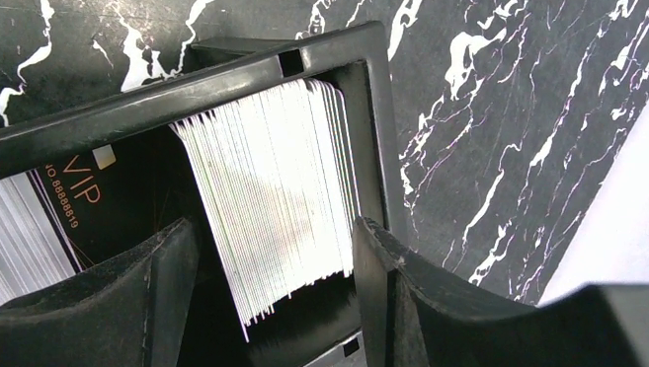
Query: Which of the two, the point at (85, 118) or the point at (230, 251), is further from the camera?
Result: point at (230, 251)
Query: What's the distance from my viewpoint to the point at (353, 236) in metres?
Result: 0.147
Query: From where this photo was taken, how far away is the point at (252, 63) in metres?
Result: 0.120
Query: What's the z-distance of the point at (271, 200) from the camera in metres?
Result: 0.145
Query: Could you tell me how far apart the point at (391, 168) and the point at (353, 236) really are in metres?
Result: 0.031
